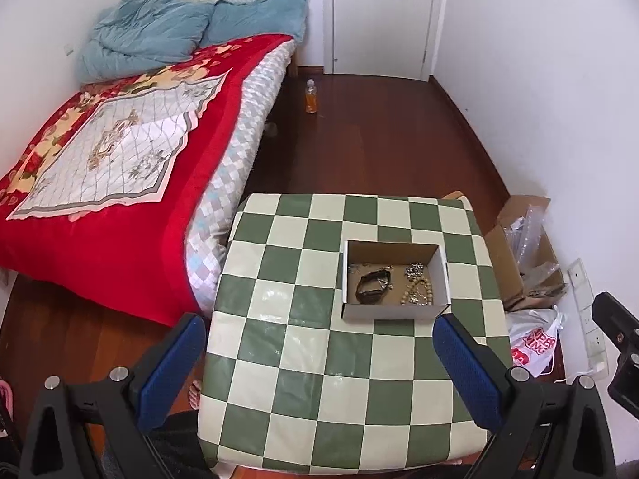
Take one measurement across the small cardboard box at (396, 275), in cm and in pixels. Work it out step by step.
Actual size ≈ 13.5 cm
Edges: (396, 242), (396, 319)
Size in the image = 319 - 242 = 77 px
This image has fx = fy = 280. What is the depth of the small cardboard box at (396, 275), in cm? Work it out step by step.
Distance from the camera = focal length · actual size / size in the image = 280 · 13.5 / 77 = 49.1 cm
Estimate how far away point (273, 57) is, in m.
1.20
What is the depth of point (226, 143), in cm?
73.9
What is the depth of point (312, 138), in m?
1.52
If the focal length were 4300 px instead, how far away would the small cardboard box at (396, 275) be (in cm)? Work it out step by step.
Distance from the camera = focal length · actual size / size in the image = 4300 · 13.5 / 77 = 753.9 cm
